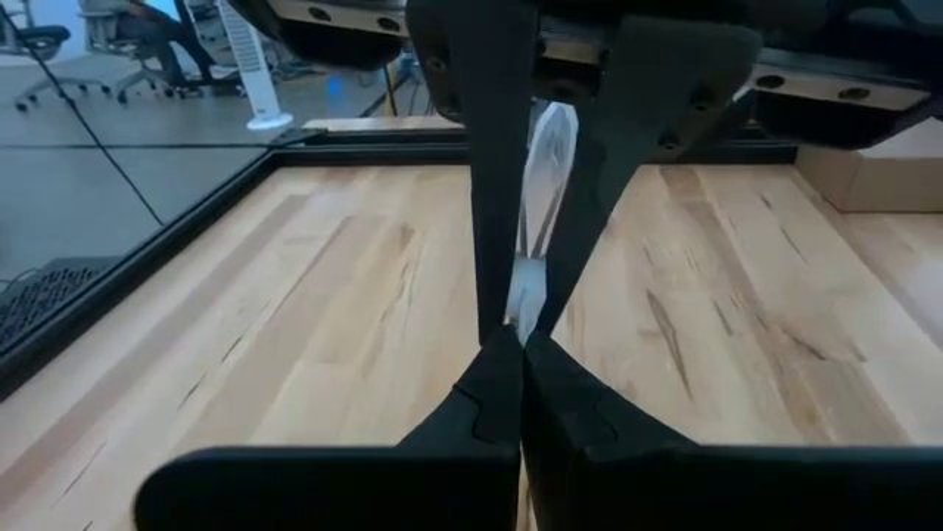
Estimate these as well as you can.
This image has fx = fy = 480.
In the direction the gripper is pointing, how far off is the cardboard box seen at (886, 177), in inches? 11.8 in
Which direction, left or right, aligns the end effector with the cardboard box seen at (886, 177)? Right
